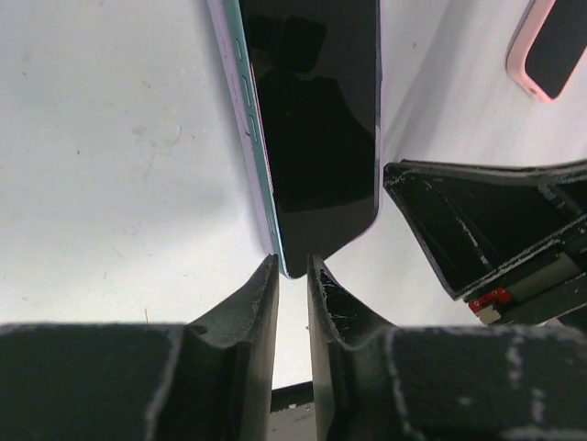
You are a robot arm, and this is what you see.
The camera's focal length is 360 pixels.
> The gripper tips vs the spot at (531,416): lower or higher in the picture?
higher
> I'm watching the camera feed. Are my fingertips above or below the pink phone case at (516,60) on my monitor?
below
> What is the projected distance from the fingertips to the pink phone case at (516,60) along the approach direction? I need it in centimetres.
14.7
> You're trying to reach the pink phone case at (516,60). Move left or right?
right
